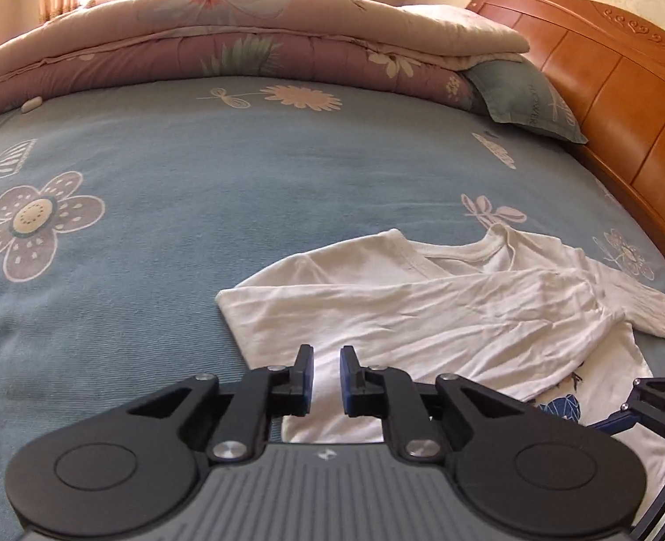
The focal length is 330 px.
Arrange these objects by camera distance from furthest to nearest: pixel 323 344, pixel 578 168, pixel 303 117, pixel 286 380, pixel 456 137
1. pixel 578 168
2. pixel 456 137
3. pixel 303 117
4. pixel 323 344
5. pixel 286 380

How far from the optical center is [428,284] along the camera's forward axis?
0.880 ft

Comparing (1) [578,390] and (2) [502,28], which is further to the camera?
(2) [502,28]

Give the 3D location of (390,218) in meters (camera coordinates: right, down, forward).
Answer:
(0.060, -0.053, 0.332)

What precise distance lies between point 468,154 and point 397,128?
5.28 inches

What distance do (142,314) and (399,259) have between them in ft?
0.70

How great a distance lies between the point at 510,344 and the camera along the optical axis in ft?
0.77

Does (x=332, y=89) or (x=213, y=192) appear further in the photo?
(x=332, y=89)

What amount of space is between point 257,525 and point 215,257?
0.730 feet

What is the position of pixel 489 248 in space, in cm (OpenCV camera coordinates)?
(17.4, -2.5, 33.2)

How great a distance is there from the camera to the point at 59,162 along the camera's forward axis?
0.944 feet

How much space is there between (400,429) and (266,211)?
0.25 m

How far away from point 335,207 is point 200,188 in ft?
0.44

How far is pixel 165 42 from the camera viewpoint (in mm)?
489

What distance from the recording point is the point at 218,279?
22.7 cm

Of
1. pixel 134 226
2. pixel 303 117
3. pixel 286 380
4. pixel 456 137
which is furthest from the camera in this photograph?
pixel 456 137

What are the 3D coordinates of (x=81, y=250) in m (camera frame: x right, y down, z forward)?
(-0.209, -0.018, 0.215)

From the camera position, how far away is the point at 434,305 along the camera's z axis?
254 millimetres

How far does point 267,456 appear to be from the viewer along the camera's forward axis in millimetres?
57

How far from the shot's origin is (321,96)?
56.9 centimetres

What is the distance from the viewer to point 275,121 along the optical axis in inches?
17.10

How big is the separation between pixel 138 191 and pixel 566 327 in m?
0.45

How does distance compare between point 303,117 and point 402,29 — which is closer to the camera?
point 303,117
